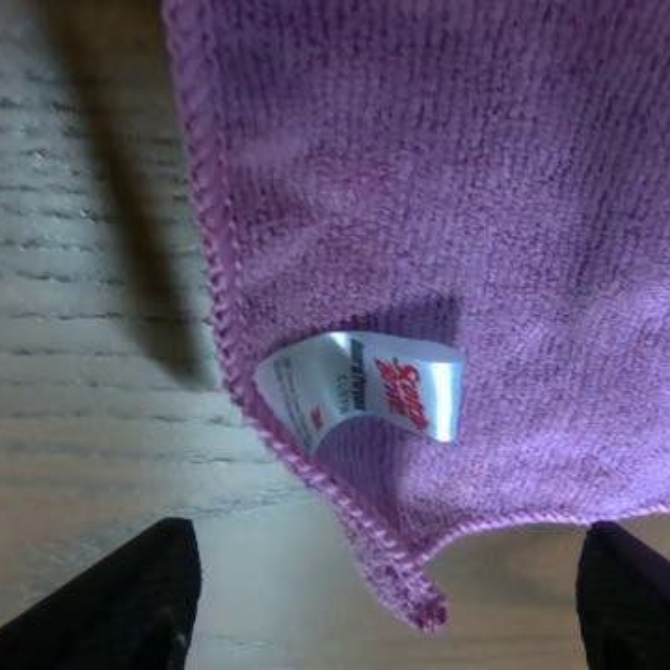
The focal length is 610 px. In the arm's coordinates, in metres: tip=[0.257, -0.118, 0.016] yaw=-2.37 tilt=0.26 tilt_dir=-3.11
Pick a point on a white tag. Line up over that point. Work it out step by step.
White tag: at (347, 375)
Where the gripper would land: (354, 441)
Offset right in the picture ≈ -0.001 m
Offset up in the picture ≈ 0.015 m
Picture right, in the arm's axes = (cos(yaw), sin(yaw)) = (cos(-2.37), sin(-2.37)) = (-0.717, -0.697)
Picture up, in the arm's axes = (-sin(yaw), cos(yaw)) = (0.697, -0.717)
Move = offset right × picture right + offset up × picture up = -0.001 × (-0.717, -0.697) + 0.015 × (0.697, -0.717) = (0.011, -0.010) m
Target = tip + move = (0.257, -0.118) + (0.011, -0.010) = (0.268, -0.128) m
Length of the move = √(0.011² + (-0.010)²) = 0.015 m
Lined up before the move (within 0.02 m)? 0.015 < 0.02, so yes
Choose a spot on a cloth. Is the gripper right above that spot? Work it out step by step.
Cloth: at (624, 194)
Where the gripper would land: (354, 441)
Offset right in the picture ≈ 0.043 m
Offset up in the picture ≈ 0.046 m
Picture right, in the arm's axes = (cos(yaw), sin(yaw)) = (cos(-2.37), sin(-2.37)) = (-0.717, -0.697)
Picture up, in the arm's axes = (-sin(yaw), cos(yaw)) = (0.697, -0.717)
Move = offset right × picture right + offset up × picture up = 0.043 × (-0.717, -0.697) + 0.046 × (0.697, -0.717) = (0.001, -0.063) m
Target = tip + move = (0.257, -0.118) + (0.001, -0.063) = (0.258, -0.181) m
Length of the move = √(0.001² + (-0.063)²) = 0.063 m
Lined up (within 0.02 m)? 0.063 ≥ 0.02, so no
